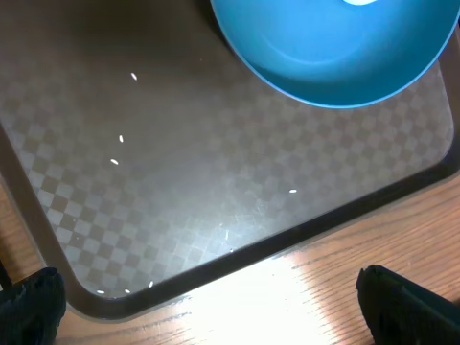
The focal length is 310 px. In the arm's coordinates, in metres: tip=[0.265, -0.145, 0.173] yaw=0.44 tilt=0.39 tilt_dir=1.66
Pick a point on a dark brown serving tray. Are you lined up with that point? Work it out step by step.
Dark brown serving tray: at (175, 172)
Where the gripper would land: (179, 193)
Offset right in the image ~ -0.003 m
Offset up in the image ~ 0.018 m
Image right, in the arm's axes = (cos(yaw), sin(yaw)) = (cos(0.44), sin(0.44)) = (0.905, 0.426)
Image up, in the arm's axes = (-sin(yaw), cos(yaw)) = (-0.426, 0.905)
Move = offset right * image right + offset up * image up = -0.003 * (0.905, 0.426) + 0.018 * (-0.426, 0.905) = (-0.010, 0.015) m
New position = tip + move = (0.265, -0.145) + (-0.010, 0.015) = (0.255, -0.130) m
Length of the move = sqrt((-0.010)**2 + 0.015**2) = 0.018 m
Lined up (within 0.02 m)? 0.018 < 0.02, so yes
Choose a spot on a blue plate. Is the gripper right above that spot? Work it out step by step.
Blue plate: at (339, 53)
Where the gripper would land: (179, 193)
Offset right in the image ~ 0.142 m
Offset up in the image ~ 0.125 m
Image right, in the arm's axes = (cos(yaw), sin(yaw)) = (cos(0.44), sin(0.44)) = (0.905, 0.426)
Image up, in the arm's axes = (-sin(yaw), cos(yaw)) = (-0.426, 0.905)
Move = offset right * image right + offset up * image up = 0.142 * (0.905, 0.426) + 0.125 * (-0.426, 0.905) = (0.075, 0.174) m
New position = tip + move = (0.265, -0.145) + (0.075, 0.174) = (0.340, 0.029) m
Length of the move = sqrt(0.075**2 + 0.174**2) = 0.189 m
Lined up (within 0.02 m)? 0.189 >= 0.02, so no
